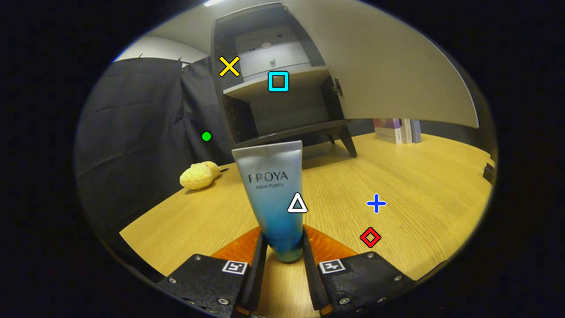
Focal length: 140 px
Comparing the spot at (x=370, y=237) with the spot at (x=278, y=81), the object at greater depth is the spot at (x=278, y=81).
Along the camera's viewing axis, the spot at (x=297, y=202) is 10.1 cm out.
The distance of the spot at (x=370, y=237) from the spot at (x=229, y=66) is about 74.1 cm.
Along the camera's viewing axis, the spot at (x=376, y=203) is 18.2 cm out.
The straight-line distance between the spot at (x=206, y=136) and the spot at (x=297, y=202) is 96.5 cm.
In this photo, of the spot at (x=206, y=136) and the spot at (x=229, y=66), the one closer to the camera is the spot at (x=229, y=66).
